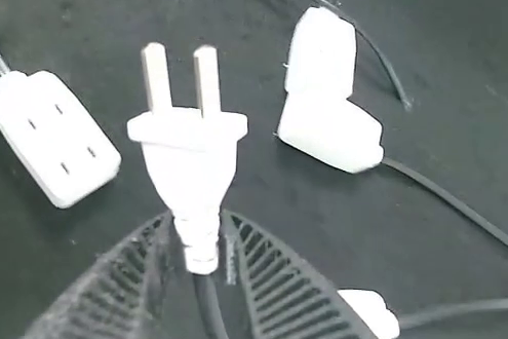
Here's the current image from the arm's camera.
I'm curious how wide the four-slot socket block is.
32 millimetres
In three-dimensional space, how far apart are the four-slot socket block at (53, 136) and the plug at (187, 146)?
97 millimetres
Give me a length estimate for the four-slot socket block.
59 millimetres
